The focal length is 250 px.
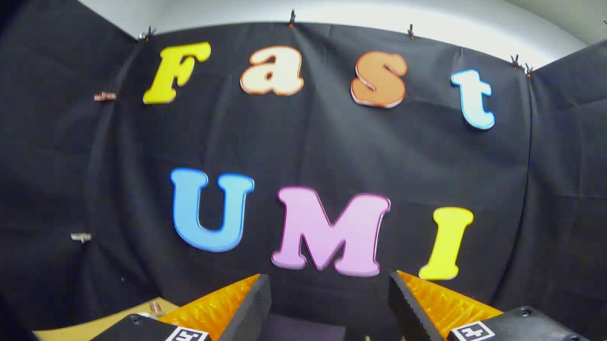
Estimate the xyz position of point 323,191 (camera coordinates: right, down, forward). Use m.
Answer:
(0.061, 0.074, 0.775)

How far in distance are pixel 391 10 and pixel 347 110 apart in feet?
3.017

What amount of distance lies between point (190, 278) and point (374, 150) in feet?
2.714

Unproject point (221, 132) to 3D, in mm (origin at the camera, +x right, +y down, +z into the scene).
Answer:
(-291, -151, 847)

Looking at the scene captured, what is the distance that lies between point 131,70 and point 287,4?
3.154 ft

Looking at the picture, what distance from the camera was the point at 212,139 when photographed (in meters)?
0.845

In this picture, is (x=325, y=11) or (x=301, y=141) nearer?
(x=301, y=141)

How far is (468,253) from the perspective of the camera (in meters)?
0.681

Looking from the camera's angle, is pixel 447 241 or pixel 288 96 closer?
pixel 447 241

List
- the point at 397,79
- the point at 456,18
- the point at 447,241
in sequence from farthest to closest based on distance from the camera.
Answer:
the point at 456,18, the point at 397,79, the point at 447,241

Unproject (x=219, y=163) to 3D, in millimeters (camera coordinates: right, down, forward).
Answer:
(-289, -27, 826)

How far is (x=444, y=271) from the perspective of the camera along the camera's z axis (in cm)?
67.9

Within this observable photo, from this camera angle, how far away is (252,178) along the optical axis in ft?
2.643

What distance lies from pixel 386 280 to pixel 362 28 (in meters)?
1.132

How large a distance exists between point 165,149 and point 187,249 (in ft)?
1.415

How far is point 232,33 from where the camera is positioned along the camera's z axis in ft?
3.109

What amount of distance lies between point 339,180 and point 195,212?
0.505 metres

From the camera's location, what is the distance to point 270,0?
119.6cm

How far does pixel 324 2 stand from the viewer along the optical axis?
1.146 m

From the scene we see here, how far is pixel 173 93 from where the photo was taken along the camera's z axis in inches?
35.42

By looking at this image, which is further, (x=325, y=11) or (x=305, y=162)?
(x=325, y=11)

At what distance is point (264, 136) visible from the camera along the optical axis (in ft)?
2.725

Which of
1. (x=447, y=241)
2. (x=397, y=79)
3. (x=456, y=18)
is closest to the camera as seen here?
(x=447, y=241)
